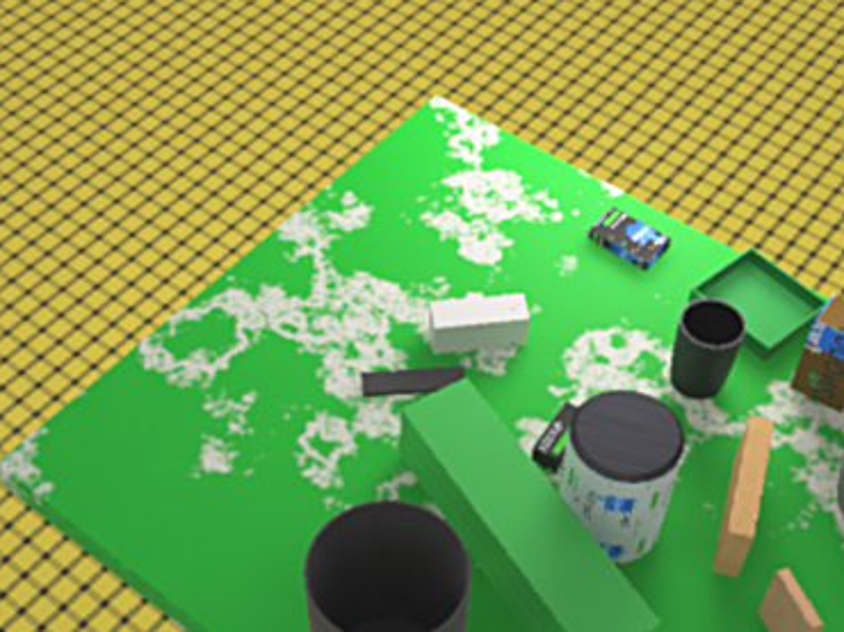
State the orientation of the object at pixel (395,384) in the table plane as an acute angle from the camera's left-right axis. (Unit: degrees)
approximately 5°
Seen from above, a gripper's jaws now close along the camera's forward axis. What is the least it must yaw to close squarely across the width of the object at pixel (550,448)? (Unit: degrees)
approximately 58°
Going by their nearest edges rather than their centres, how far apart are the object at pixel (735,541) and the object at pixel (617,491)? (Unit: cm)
approximately 4.1 centimetres
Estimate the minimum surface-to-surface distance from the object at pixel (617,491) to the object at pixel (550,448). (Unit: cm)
approximately 1.4 centimetres
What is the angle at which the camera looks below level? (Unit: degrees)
approximately 49°
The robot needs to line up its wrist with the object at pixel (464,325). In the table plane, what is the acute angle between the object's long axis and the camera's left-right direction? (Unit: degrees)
approximately 8°
